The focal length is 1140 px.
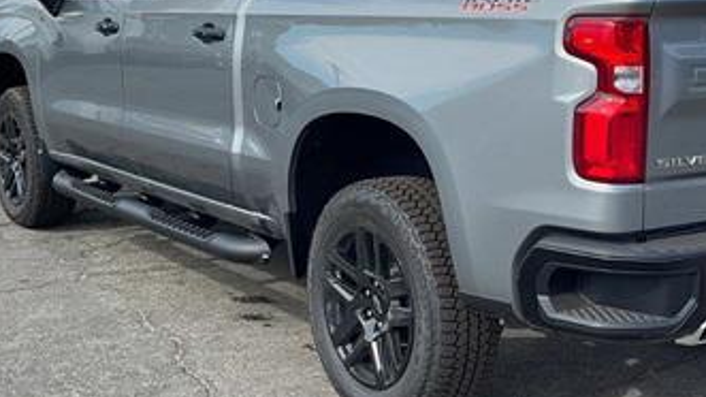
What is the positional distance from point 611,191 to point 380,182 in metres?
0.99

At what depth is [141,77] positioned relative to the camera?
5022 millimetres

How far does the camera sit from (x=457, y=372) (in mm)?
3555

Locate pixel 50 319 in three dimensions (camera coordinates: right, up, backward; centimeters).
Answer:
(-128, -51, -491)

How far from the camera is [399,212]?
3.60 meters

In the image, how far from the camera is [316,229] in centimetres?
405

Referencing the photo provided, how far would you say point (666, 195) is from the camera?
3030 millimetres

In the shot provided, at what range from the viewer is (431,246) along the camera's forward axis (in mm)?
3513

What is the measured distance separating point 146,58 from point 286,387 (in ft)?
5.36

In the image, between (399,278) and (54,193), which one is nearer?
(399,278)

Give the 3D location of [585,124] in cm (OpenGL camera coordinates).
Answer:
(61, 19, -298)

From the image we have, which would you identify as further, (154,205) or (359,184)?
(154,205)

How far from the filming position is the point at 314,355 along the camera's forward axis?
14.9 feet

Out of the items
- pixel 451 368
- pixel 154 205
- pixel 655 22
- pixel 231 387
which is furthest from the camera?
pixel 154 205

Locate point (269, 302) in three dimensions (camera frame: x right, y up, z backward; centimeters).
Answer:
(-37, -47, -519)

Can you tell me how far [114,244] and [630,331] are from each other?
367 cm

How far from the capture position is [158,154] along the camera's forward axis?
16.3 ft

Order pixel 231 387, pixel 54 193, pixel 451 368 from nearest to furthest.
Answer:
pixel 451 368 < pixel 231 387 < pixel 54 193

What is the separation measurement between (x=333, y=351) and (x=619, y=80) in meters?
1.58

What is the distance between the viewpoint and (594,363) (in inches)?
177

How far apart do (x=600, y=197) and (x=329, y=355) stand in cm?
141

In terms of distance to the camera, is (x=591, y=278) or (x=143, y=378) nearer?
(x=591, y=278)

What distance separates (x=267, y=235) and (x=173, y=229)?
588 mm
